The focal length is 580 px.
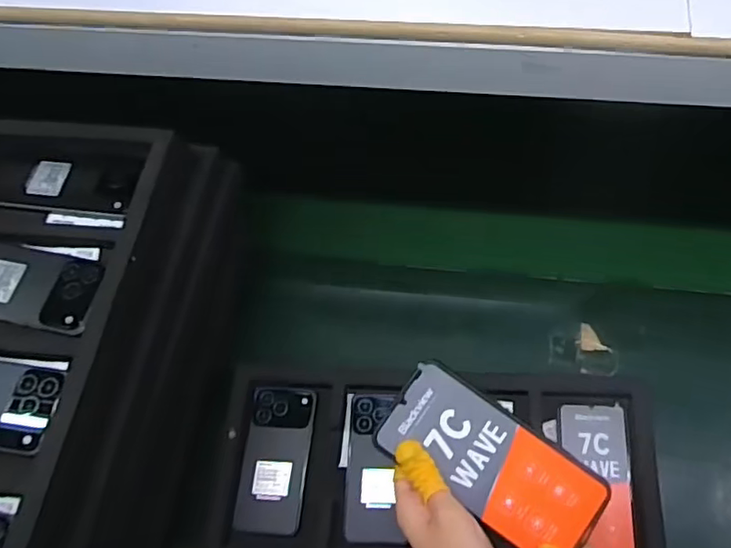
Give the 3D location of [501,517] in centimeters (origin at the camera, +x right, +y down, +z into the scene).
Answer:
(9.7, 17.4, 40.4)

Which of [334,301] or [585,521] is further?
[334,301]

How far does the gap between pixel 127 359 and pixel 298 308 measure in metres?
0.253

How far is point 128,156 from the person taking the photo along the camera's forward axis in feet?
2.126

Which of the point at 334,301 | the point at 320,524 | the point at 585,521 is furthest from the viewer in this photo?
the point at 334,301

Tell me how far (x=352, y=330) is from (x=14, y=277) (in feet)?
1.249

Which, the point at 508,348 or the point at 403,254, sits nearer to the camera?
the point at 508,348

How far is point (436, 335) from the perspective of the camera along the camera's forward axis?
0.798 metres

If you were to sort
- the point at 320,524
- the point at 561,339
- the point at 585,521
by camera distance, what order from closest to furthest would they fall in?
the point at 585,521 < the point at 320,524 < the point at 561,339

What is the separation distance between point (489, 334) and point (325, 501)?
0.301m

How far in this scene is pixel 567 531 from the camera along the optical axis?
1.304 ft

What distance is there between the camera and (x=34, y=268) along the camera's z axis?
2.011 ft

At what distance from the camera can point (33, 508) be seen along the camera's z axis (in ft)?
1.627

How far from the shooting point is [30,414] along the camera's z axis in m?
0.550

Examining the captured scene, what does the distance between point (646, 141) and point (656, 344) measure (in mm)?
294

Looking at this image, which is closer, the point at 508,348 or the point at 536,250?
the point at 508,348

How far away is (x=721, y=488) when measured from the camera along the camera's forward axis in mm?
638

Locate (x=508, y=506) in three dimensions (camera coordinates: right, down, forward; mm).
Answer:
(103, 166, 404)

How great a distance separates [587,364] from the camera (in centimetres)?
71.9

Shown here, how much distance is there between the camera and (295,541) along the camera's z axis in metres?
0.650

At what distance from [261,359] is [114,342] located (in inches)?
8.21

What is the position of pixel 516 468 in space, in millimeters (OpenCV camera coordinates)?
(110, 141, 408)

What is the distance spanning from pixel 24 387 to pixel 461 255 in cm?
56.7
